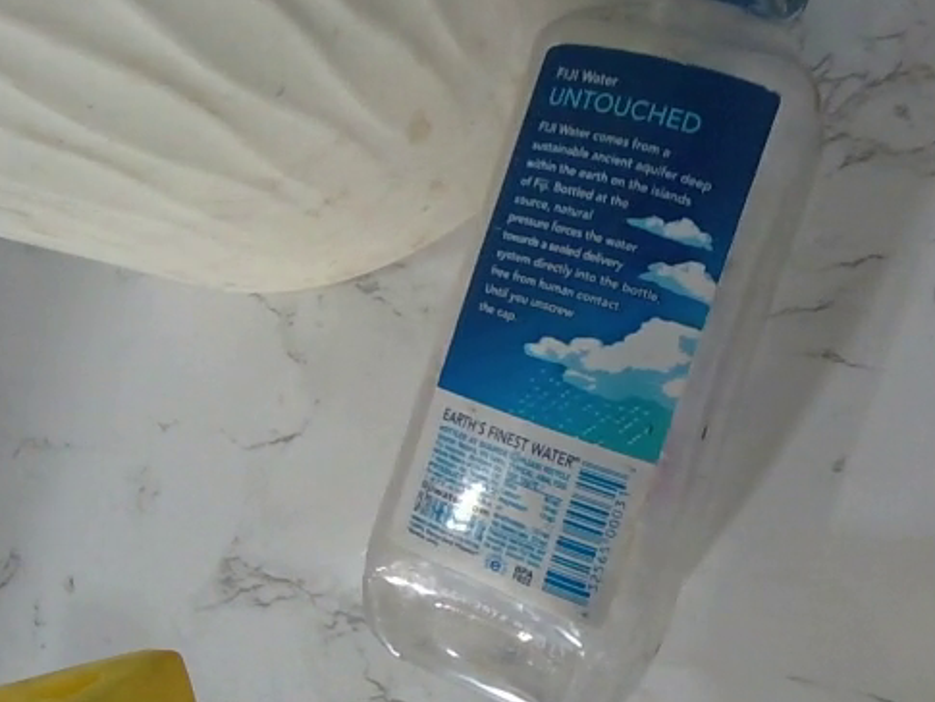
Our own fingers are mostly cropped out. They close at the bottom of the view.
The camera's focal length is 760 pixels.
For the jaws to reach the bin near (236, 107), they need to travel 5.3cm left, 6.5cm up and 5.8cm forward.
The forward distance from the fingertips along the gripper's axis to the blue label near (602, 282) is 5.1cm.
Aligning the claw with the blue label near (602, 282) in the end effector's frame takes 0.5cm right and 3.8cm up.
